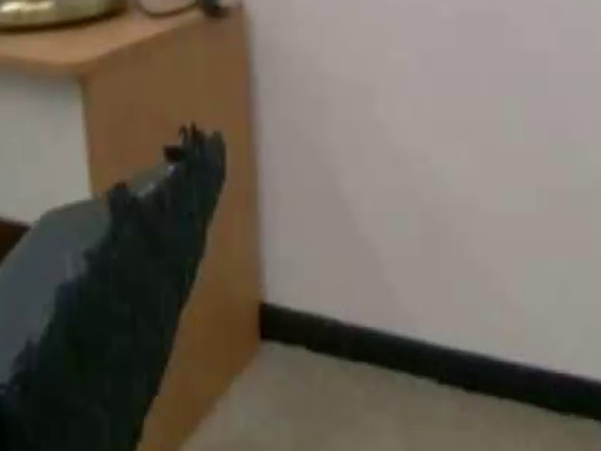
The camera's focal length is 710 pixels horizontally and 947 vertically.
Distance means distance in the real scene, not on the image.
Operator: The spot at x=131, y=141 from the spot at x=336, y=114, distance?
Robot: Approximately 12.1 inches
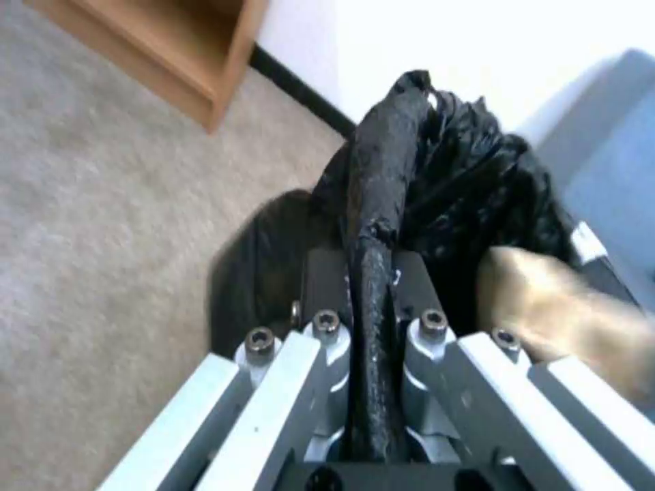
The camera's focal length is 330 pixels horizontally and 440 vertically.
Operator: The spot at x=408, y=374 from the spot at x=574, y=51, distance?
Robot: Approximately 42.8 inches
